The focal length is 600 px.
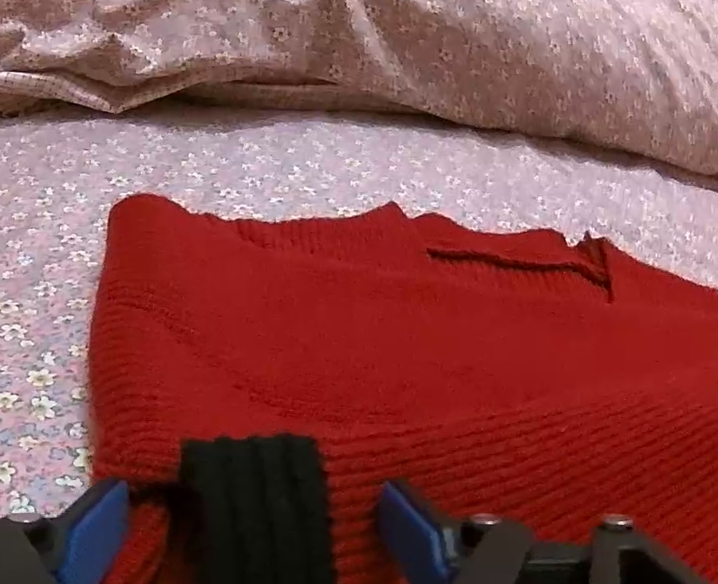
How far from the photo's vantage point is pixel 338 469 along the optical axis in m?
0.146

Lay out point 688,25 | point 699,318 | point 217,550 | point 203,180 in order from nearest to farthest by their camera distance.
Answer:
point 217,550 → point 699,318 → point 203,180 → point 688,25

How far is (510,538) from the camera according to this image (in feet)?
0.313

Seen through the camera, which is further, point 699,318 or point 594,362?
point 699,318

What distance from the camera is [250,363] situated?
0.204 m

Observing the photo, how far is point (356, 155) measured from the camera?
0.427m

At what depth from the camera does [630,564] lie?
0.086m

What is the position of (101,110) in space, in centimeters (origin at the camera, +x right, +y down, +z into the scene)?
(-19.6, -14.8, 42.4)

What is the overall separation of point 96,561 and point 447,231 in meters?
0.281

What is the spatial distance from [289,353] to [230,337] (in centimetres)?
2.3

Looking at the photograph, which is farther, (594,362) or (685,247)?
(685,247)

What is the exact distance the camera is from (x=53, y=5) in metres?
0.397

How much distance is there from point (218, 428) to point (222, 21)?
0.348 metres

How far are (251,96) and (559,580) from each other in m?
0.446

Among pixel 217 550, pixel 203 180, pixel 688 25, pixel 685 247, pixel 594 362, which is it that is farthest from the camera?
pixel 688 25

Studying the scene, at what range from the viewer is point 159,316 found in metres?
0.201

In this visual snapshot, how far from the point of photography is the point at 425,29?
0.459 meters

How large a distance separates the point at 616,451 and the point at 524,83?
395 millimetres

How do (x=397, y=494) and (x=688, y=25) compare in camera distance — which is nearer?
(x=397, y=494)

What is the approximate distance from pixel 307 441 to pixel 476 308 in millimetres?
150

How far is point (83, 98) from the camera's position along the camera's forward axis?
0.416 meters

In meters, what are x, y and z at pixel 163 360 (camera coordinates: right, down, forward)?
(-0.062, 0.021, 0.182)

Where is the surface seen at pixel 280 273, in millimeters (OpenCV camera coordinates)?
(-33, -8, 255)
